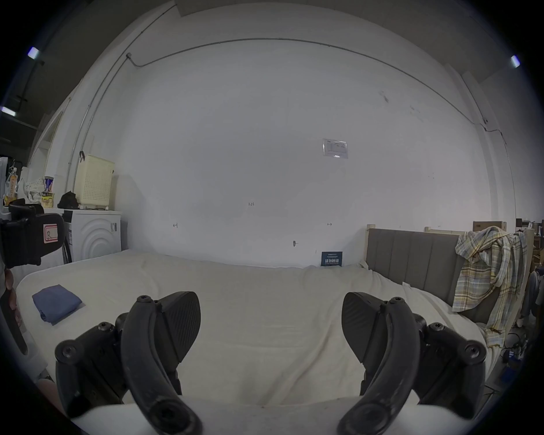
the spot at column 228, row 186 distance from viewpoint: 1.25 m
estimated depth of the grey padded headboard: 0.63 m
